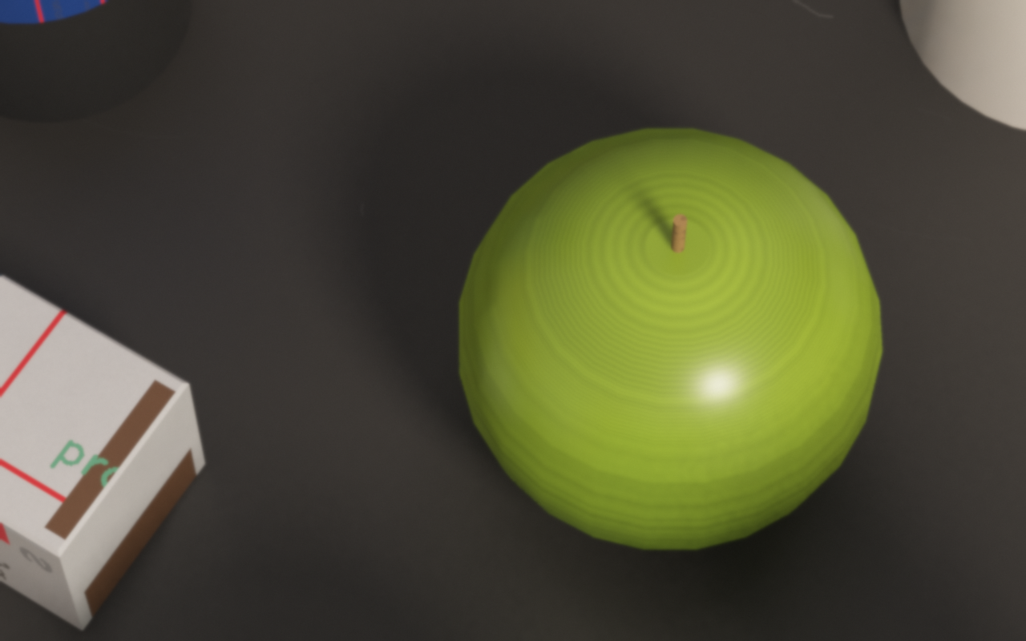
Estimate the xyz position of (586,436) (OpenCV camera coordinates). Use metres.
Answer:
(0.013, 0.021, 0.606)

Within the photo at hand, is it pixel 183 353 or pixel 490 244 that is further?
pixel 183 353

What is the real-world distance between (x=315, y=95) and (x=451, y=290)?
0.055m

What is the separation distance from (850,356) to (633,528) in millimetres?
52

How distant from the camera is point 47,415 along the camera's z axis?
2.064ft

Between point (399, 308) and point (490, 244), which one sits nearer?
point (490, 244)

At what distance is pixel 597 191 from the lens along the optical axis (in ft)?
2.015

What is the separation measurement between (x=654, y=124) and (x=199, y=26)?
0.329 feet

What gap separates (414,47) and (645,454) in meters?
0.143

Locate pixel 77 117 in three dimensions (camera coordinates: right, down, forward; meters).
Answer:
(-0.092, -0.043, 0.702)

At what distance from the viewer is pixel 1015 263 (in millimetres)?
688

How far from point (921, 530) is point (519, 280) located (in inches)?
4.16

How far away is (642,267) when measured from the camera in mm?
603

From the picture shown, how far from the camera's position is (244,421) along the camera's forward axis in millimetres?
671

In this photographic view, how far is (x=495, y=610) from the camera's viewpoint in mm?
653

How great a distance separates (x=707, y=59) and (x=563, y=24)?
3.2cm

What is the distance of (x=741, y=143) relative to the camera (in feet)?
2.064

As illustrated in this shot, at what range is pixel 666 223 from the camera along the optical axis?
0.607 metres

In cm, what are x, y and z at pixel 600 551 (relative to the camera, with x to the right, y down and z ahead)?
(1.7, 4.6, 65.9)

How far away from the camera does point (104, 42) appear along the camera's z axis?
2.237 ft
